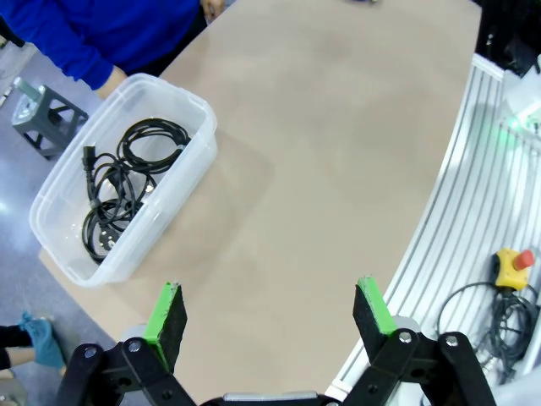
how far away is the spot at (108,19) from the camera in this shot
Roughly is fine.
22 in
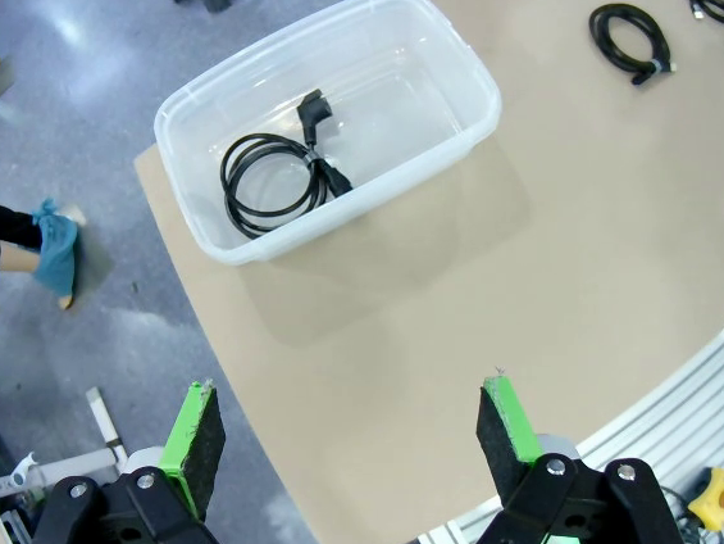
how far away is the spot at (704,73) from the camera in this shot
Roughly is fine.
20 in
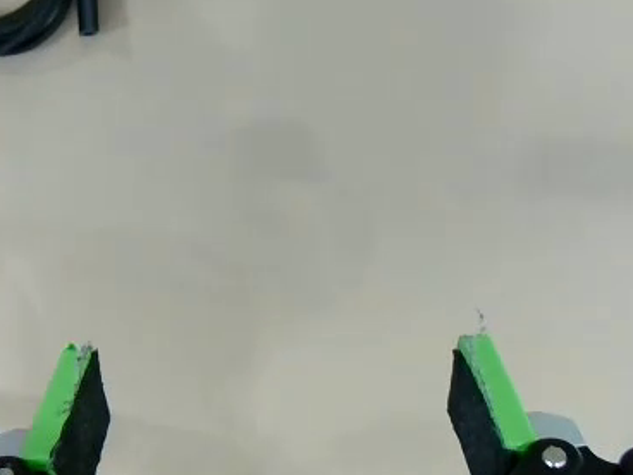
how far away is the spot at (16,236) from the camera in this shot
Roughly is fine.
13 in
